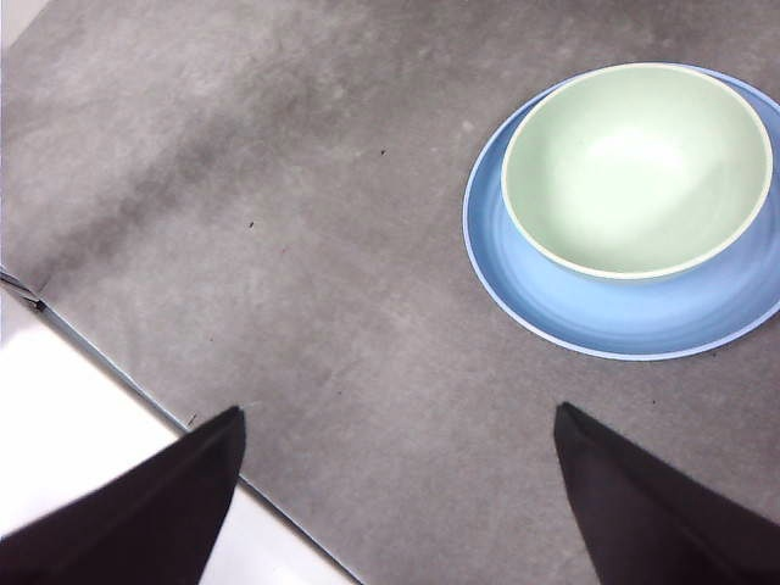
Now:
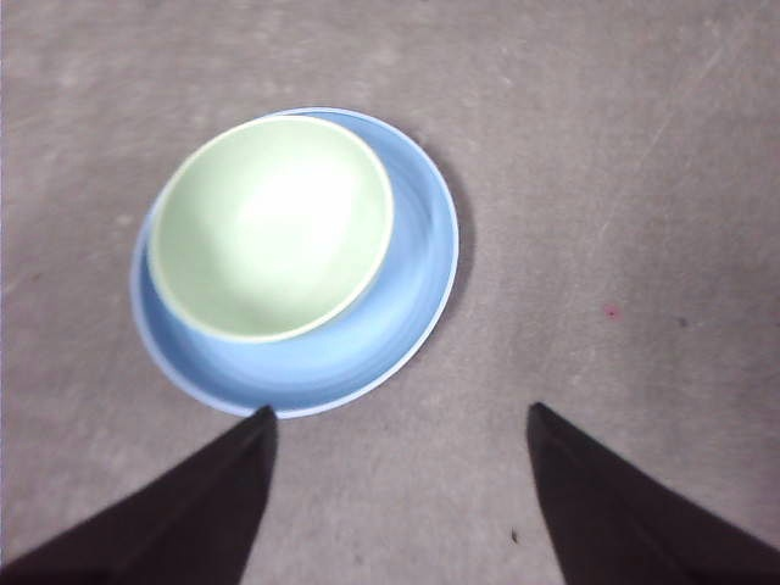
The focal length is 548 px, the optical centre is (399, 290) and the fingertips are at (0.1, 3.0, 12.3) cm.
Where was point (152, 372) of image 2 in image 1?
[453, 262]
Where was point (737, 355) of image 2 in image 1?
out of view
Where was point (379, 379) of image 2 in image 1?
[665, 355]
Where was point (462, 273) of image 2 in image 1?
out of view
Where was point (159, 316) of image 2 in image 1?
[475, 218]
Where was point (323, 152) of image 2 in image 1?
[696, 113]
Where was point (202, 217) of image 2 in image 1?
[551, 144]
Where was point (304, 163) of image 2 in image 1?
[666, 119]
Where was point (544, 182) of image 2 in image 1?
out of view
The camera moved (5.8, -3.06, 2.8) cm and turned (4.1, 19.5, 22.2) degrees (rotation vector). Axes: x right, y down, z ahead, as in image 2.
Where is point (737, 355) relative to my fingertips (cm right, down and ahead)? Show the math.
In image 1: out of view, so can't triangulate
Depth by eye ≈ 30.0 cm
Right of the camera = (x − centre x) × depth ÷ focal length = (737 − 399) × 30.0 ÷ 548 = 18.5 cm
Down from the camera = (y − centre y) × depth ÷ focal length = (355 − 290) × 30.0 ÷ 548 = 3.6 cm
From the fingertips = (right, down, depth) − fingertips = (18.5, 3.6, 30.0) − (0.1, 3.0, 12.3) = (18.4, 0.6, 17.7) cm
Is that point where the fingertips would close? no
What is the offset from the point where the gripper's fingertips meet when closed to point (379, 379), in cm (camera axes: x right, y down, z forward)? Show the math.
In image 1: (665, 355)
Lens distortion: small
With the camera's turn undone = (665, 355) rotated by (-4.1, -19.5, -22.2) degrees = (476, 324)
Shift in x = 476 − 379 = 97 px
Pixels from centre = 476 − 399 = 77 px
Depth = (focal length × move right − pixels from centre × move ahead) ÷ shift = (548 × 5.8 − 77 × 2.8) ÷ 97 = (3178.4 − 215.6) ÷ 97 = 2962.8 ÷ 97 = 30.5 cm
Right of the camera = (x − centre x) × depth ÷ focal length = (379 − 399) × 30.5 ÷ 548 = -1.1 cm
Down from the camera = (y − centre y) × depth ÷ focal length = (379 − 290) × 30.5 ÷ 548 = 5.0 cm
From the fingertips = (right, down, depth) − fingertips = (-1.1, 5.0, 30.5) − (0.1, 3.0, 12.3) = (-1.2, 2.0, 18.2) cm
Is that point where the fingertips would close? no
